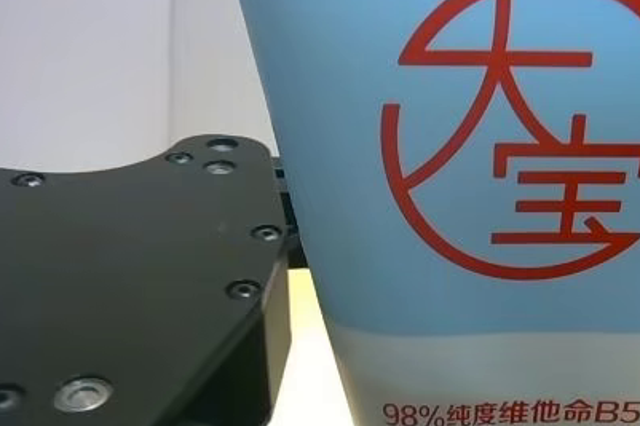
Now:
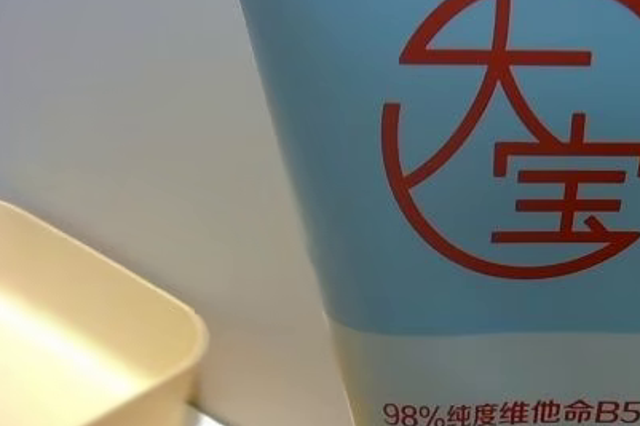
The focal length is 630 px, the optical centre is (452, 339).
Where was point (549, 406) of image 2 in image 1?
moved
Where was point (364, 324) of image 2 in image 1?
moved
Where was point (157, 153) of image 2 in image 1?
hidden
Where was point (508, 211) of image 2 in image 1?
moved
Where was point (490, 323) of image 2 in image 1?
moved
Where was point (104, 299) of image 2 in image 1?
hidden
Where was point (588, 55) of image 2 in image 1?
on the gripper
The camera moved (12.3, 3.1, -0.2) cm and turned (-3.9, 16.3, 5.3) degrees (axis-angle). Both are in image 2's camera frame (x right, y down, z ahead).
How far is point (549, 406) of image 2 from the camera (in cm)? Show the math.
In image 1: it moved, so can't triangulate
Depth ≈ 10.1 cm
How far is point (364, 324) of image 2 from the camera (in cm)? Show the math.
In image 1: it moved, so can't triangulate
Depth ≈ 9.4 cm
